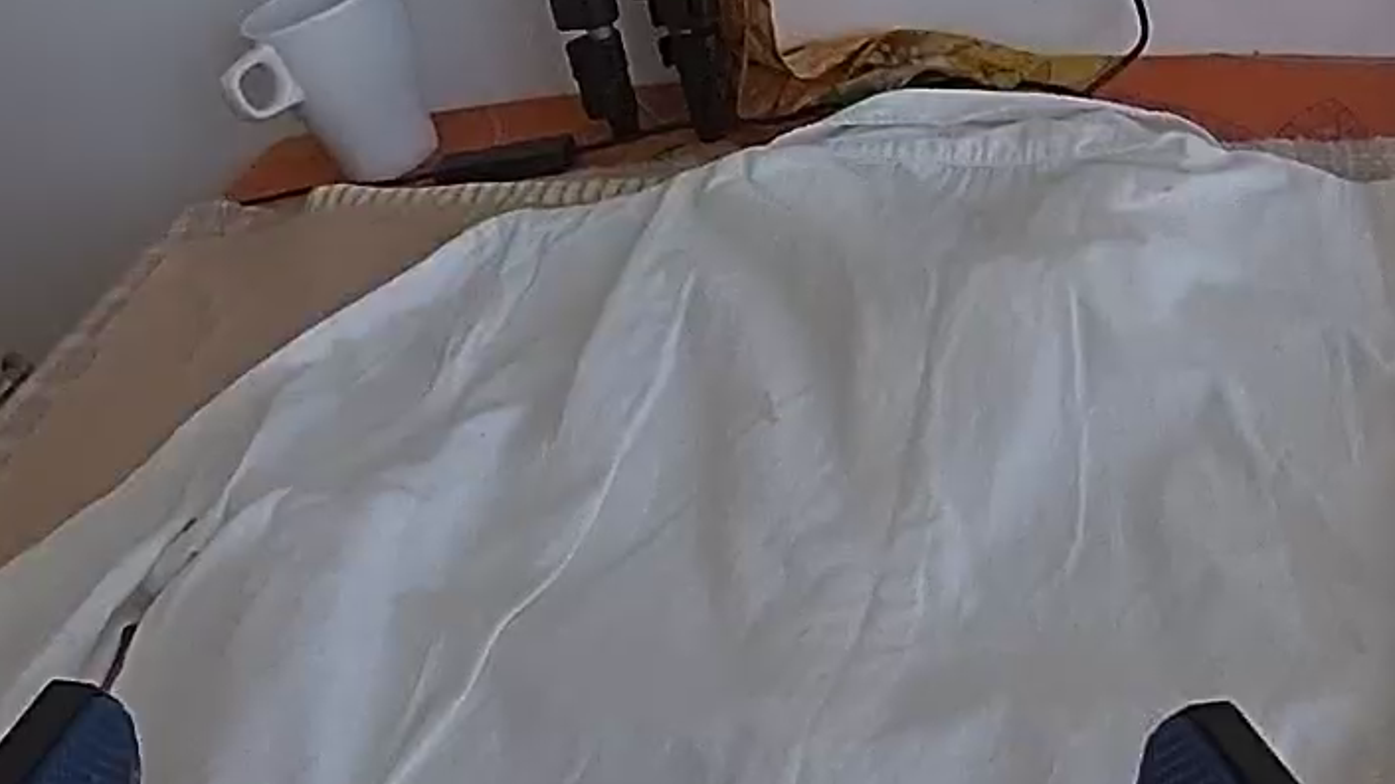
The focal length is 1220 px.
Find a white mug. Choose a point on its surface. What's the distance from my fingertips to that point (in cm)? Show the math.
Where the fingertips would meet: at (634, 689), depth ~ 12.9 cm
White mug: at (337, 58), depth ~ 56.0 cm
Forward = object depth - fingertip depth = 56.0 - 12.9 = 43.1 cm
Right of the fingertips ~ -13.8 cm
Down from the fingertips ~ -17.8 cm
Straight-line distance = sqrt(forward**2 + right**2 + down**2) = sqrt(43.1**2 + (-13.8)**2 + (-17.8)**2) = 48.6 cm
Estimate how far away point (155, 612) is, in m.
0.353
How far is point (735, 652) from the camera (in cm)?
29.3
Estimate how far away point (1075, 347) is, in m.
0.332
